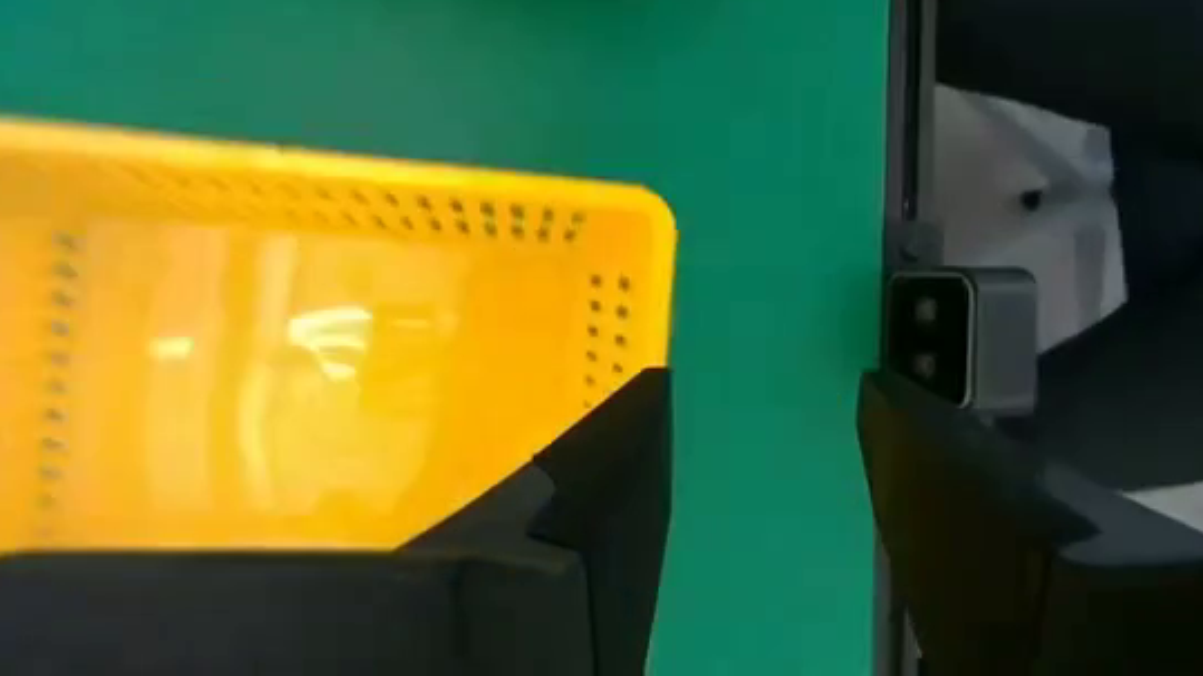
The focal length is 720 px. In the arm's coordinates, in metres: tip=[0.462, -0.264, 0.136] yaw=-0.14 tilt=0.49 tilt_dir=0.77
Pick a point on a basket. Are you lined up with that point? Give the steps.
Basket: pixel (304, 333)
Going straight down, the gripper lands at: (612, 352)
Gap right in the image ≈ -0.086 m
Gap up in the image ≈ 0.007 m
Image right, in the arm's axes = (cos(yaw), sin(yaw)) = (cos(-0.14), sin(-0.14)) = (0.990, -0.140)
Image up, in the arm's axes = (-sin(yaw), cos(yaw)) = (0.140, 0.990)
Move = gap right * image right + gap up * image up = -0.086 * (0.990, -0.140) + 0.007 * (0.140, 0.990) = (-0.084, 0.019) m
Target = tip + move = (0.462, -0.264) + (-0.084, 0.019) = (0.378, -0.245) m
Distance to move = sqrt((-0.084)^2 + 0.019^2) = 0.086 m
Lined up (within 0.02 m)? 0.086 >= 0.02, so no
